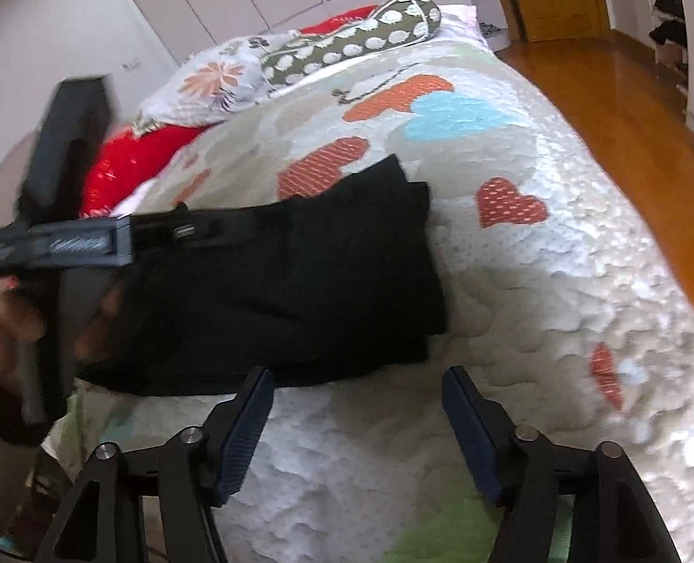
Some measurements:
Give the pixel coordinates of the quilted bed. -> (555, 294)
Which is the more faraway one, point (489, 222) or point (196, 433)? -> point (489, 222)
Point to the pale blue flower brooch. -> I don't see a pale blue flower brooch.
